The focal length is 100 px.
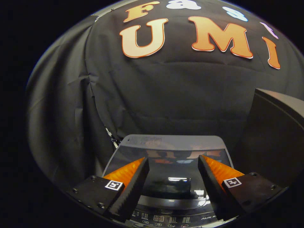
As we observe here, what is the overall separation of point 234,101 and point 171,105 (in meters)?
0.37

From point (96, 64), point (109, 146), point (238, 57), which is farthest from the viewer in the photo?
point (109, 146)

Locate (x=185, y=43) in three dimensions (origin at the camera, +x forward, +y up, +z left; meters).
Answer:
(0.388, 0.414, -0.141)

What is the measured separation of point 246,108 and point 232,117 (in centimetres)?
11.6

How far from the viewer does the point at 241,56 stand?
302 millimetres

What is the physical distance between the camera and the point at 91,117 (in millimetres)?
680

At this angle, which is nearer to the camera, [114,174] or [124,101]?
[114,174]

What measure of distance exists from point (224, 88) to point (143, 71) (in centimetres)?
44.9

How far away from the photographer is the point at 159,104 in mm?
610

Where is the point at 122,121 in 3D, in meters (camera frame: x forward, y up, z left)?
(0.782, -0.060, 0.226)

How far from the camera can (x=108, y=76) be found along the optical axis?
0.62m

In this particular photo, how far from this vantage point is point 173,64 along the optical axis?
0.47 meters

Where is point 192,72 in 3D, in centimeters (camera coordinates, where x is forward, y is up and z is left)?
(45.7, 24.5, -19.1)

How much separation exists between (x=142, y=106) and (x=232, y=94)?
0.55 metres

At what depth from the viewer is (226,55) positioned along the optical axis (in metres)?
0.34

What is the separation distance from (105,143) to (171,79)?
766 mm

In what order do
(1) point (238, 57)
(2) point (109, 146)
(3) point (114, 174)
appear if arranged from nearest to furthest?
(3) point (114, 174) < (1) point (238, 57) < (2) point (109, 146)

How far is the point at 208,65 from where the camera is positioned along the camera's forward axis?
41.0cm

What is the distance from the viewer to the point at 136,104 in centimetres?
66.5

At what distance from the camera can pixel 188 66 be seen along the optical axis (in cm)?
44.9

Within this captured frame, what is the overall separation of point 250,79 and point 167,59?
1.573 feet

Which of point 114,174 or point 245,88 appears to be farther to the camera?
point 245,88

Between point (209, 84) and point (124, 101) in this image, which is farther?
point (124, 101)
